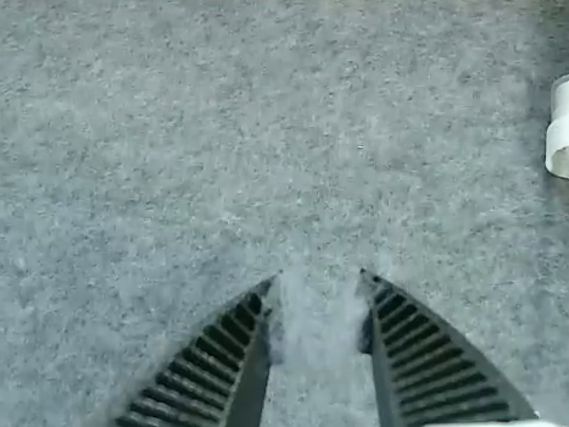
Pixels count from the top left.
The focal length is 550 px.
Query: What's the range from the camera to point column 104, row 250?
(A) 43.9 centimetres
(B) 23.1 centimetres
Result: B
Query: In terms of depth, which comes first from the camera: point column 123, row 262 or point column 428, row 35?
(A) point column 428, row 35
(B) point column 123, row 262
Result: B
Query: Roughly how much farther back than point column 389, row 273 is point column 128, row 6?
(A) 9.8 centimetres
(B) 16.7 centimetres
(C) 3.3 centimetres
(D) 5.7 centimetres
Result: A
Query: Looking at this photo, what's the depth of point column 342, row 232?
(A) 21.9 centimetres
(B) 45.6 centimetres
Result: A
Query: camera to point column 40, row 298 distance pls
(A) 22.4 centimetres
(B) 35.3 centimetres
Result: A
